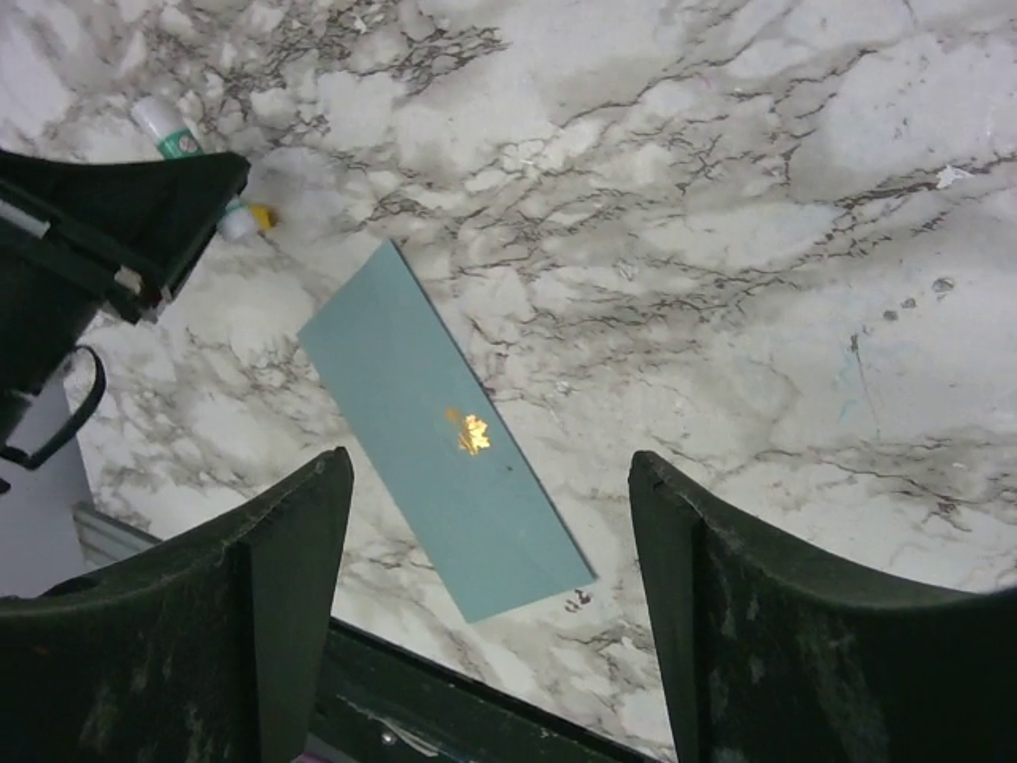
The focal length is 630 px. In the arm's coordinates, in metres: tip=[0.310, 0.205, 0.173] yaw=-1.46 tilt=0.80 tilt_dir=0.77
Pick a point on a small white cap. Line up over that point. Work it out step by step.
Small white cap: pixel (239, 223)
Going straight down, the gripper lands at: (693, 348)
Gap right in the image ≈ -0.229 m
Gap up in the image ≈ 0.058 m
Image right, in the arm's axes = (cos(yaw), sin(yaw)) = (cos(-1.46), sin(-1.46)) = (0.111, -0.994)
Image up, in the arm's axes = (-sin(yaw), cos(yaw)) = (0.994, 0.111)
Move = gap right × image right + gap up × image up = -0.229 × (0.111, -0.994) + 0.058 × (0.994, 0.111) = (0.032, 0.234) m
Target = tip + move = (0.310, 0.205) + (0.032, 0.234) = (0.342, 0.439) m
Length of the move = √(0.032² + 0.234²) = 0.236 m
Lined up already (within 0.02 m)? 0.236 ≥ 0.02, so no
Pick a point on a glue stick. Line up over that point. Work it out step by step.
Glue stick: pixel (156, 118)
Going straight down, the gripper lands at: (693, 348)
Gap right in the image ≈ -0.258 m
Gap up in the image ≈ 0.111 m
Image right, in the arm's axes = (cos(yaw), sin(yaw)) = (cos(-1.46), sin(-1.46)) = (0.111, -0.994)
Image up, in the arm's axes = (-sin(yaw), cos(yaw)) = (0.994, 0.111)
Move = gap right × image right + gap up × image up = -0.258 × (0.111, -0.994) + 0.111 × (0.994, 0.111) = (0.082, 0.269) m
Target = tip + move = (0.310, 0.205) + (0.082, 0.269) = (0.392, 0.474) m
Length of the move = √(0.082² + 0.269²) = 0.281 m
Lined up already (within 0.02 m)? 0.281 ≥ 0.02, so no
